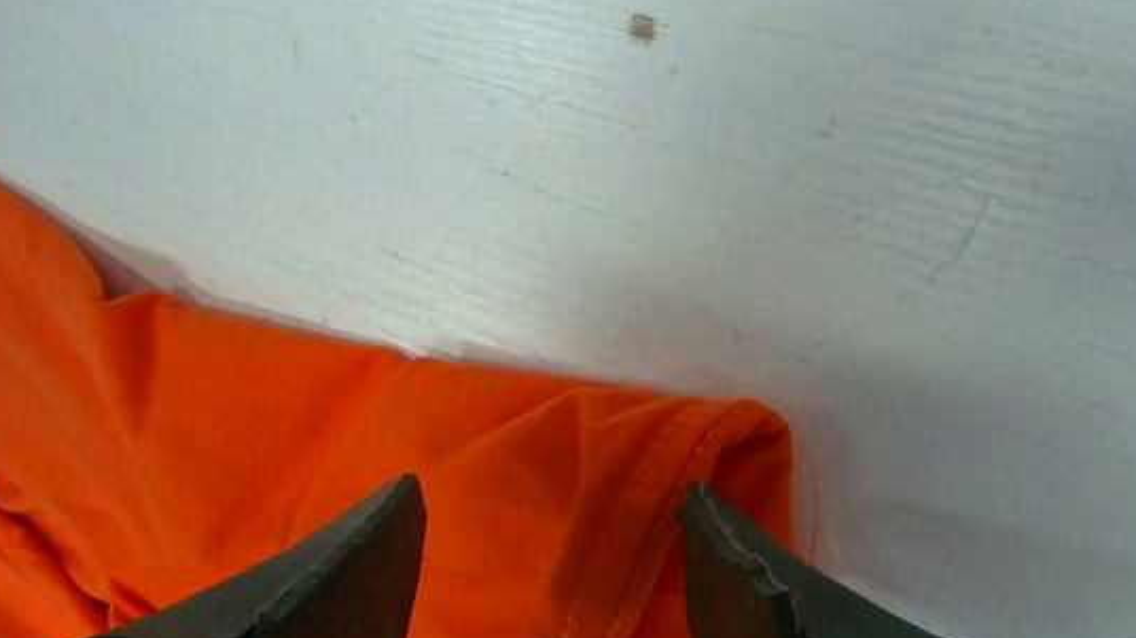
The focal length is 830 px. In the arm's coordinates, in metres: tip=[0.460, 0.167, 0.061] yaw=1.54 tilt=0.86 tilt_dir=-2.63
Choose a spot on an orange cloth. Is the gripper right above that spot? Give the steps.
Orange cloth: pixel (115, 450)
Going straight down, the gripper lands at: (593, 482)
Error right in the image ≈ -0.192 m
Error up in the image ≈ -0.021 m, after correcting for the viewing angle (in raw pixels, the point is above the landing spot)
Image right, in the arm's axes = (cos(yaw), sin(yaw)) = (cos(1.54), sin(1.54)) = (0.031, 1.000)
Image up, in the arm's axes = (-sin(yaw), cos(yaw)) = (-1.000, 0.031)
Move = error right × image right + error up × image up = -0.192 × (0.031, 1.000) + (-0.021) × (-1.000, 0.031) = (0.015, -0.193) m
Target = tip + move = (0.460, 0.167) + (0.015, -0.193) = (0.475, -0.026) m
Distance to move = √(0.015² + (-0.193)²) = 0.194 m
Lined up (within 0.02 m)? 0.194 ≥ 0.02, so no
